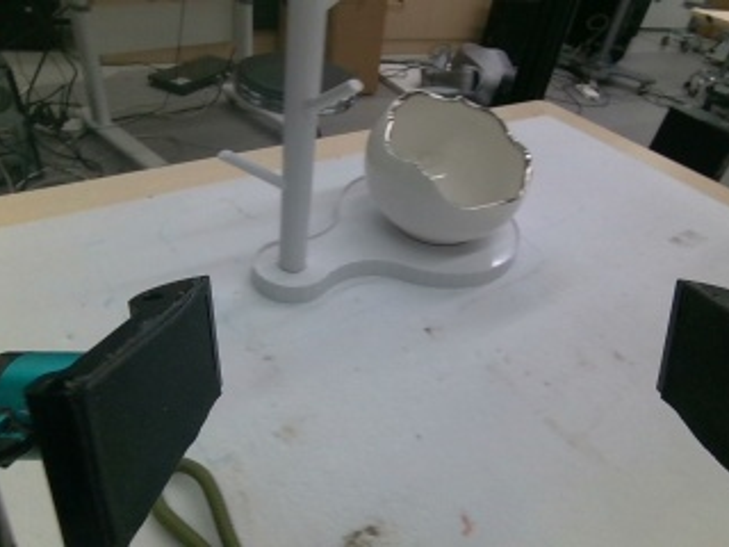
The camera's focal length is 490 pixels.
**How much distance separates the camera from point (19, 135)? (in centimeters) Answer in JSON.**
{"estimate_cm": 143.3}

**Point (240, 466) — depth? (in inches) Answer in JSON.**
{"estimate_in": 10.1}

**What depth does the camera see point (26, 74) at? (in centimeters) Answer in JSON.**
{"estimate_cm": 208.3}

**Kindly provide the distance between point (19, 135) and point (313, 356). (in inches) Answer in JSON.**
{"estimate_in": 60.0}

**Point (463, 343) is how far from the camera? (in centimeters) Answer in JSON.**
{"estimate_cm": 34.7}

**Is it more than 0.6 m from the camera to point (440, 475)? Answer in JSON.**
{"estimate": false}

